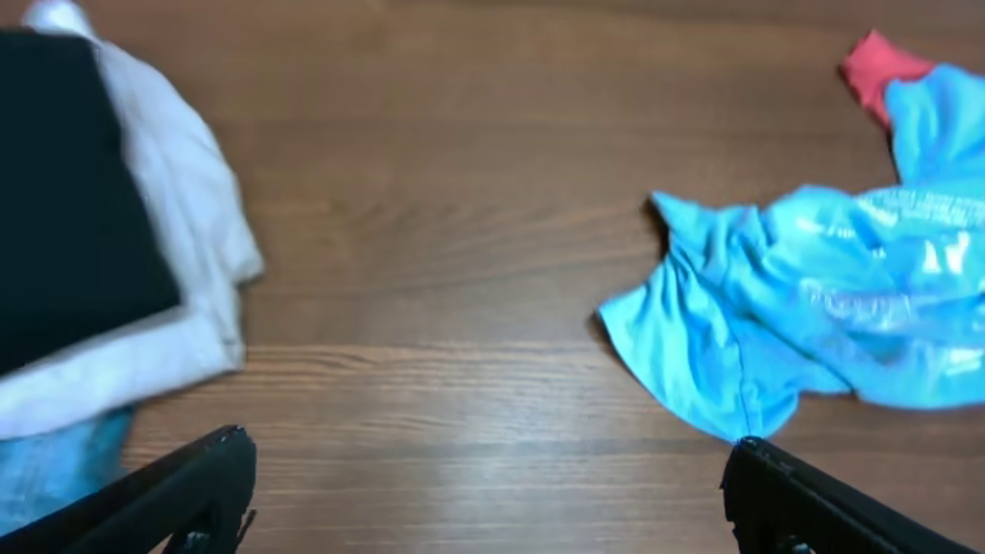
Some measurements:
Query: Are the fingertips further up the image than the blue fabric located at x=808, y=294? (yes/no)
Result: no
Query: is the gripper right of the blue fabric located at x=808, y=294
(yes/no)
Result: no
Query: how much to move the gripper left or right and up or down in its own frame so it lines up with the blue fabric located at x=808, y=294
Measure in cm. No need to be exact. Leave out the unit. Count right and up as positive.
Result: 25, -11
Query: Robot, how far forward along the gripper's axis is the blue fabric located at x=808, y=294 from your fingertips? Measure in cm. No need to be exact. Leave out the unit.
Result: 27
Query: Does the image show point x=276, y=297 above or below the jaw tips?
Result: above
